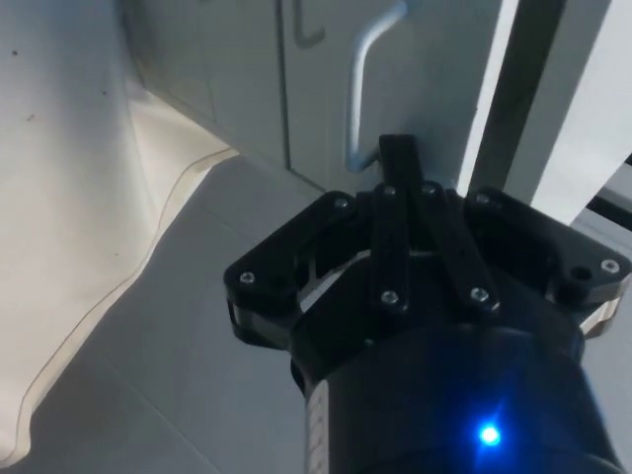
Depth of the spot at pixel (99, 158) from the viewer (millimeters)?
499 mm
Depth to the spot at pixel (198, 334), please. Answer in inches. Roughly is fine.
52 in
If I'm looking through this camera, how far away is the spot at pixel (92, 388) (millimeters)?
1347 mm
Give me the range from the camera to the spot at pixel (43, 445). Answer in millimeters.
1325 mm
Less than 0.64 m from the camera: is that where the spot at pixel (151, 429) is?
No
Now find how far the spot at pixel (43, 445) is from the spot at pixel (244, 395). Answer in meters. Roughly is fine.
0.47 m
